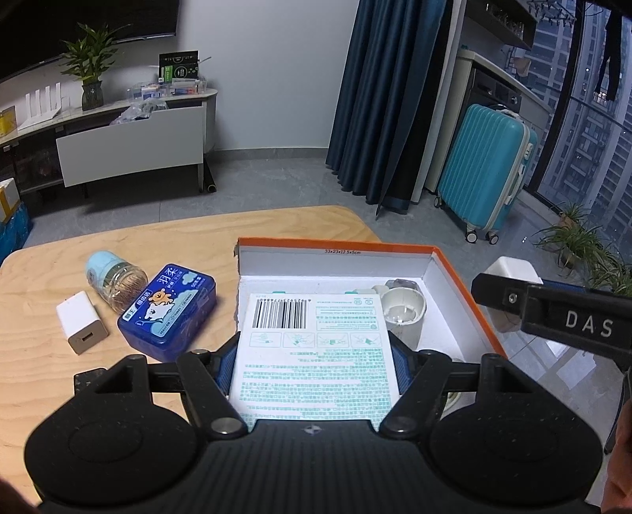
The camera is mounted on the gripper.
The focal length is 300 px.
How far off is the TV cabinet @ <130, 135> from the small white charger @ <81, 322>? No need to be exact. Tell me briefly. Roughly 918 mm in a straight line.
Where along the depth axis is the teal suitcase @ <486, 174>, counting from the camera? No need to be exact. Tell me briefly. 1065 mm.
Report the depth value at the white cup @ <403, 312>. No need to be exact. Tell me briefly. 234 mm.
Determine whether the spot at pixel <367, 44> is positioned farther from the camera than the orange-rimmed open cardboard box @ <450, 302>. Return a boolean. True
How far back from the lens is the small white charger @ <81, 322>? No need to be exact. Tell me briefly. 197 mm, roughly.
Report the point-to-point distance between the blue tin @ <168, 312> and the teal suitcase @ <486, 174>. No need to be exact. Tell me briefly. My estimate is 1284 mm.
The TV cabinet @ <130, 135> nearer to the lens than the blue tin @ <168, 312>? Return a boolean. False
For this image, determine the depth of the spot at pixel <285, 116>. No need to be exact. Tell me briefly. 1448 mm.
